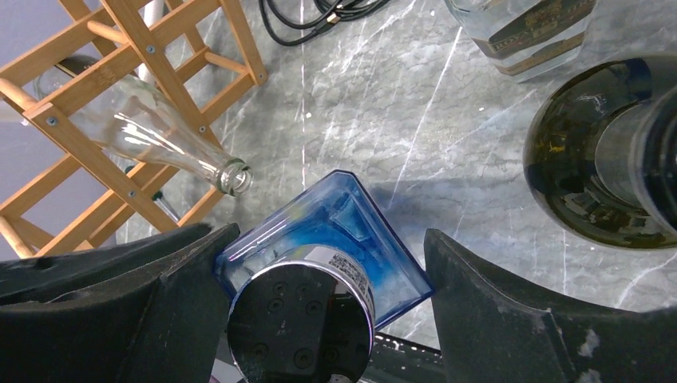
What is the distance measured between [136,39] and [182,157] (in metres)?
0.116

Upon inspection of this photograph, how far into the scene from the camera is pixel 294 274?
99 mm

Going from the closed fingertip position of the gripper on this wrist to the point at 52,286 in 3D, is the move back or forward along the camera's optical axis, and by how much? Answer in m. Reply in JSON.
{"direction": "forward", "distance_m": 0.025}

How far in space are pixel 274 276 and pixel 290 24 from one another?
39.5 centimetres

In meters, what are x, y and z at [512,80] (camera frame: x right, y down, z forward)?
(0.148, -0.097, 0.304)

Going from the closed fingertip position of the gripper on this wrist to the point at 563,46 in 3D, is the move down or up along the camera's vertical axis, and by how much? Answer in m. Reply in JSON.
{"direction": "up", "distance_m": 0.116}

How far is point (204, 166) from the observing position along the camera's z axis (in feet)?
0.961

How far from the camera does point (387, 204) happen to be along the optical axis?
0.384 metres

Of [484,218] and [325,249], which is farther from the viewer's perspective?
[484,218]

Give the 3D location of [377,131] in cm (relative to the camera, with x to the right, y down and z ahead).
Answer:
(3.6, -6.4, 38.2)

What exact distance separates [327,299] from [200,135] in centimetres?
27.9

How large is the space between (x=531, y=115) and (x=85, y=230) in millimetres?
444

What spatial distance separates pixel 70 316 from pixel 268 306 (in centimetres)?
4.8

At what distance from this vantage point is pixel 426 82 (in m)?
0.348

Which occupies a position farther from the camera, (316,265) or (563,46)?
(563,46)

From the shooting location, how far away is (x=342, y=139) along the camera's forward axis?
407mm

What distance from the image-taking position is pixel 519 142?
0.310 meters

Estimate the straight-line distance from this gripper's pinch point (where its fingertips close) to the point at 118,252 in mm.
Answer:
130

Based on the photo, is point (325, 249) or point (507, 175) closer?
point (325, 249)

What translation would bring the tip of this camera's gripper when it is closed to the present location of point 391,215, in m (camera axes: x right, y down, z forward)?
(0.057, 0.010, 0.234)

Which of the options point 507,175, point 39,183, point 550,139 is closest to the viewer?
point 550,139

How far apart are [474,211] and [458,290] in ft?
0.820

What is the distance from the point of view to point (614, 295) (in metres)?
0.283

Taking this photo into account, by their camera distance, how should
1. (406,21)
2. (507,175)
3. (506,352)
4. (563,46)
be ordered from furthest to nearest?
1. (406,21)
2. (507,175)
3. (563,46)
4. (506,352)

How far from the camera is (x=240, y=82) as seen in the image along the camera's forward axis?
0.435 metres

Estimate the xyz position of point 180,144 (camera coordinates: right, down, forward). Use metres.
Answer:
(-0.148, -0.041, 0.311)

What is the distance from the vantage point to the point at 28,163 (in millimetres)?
610
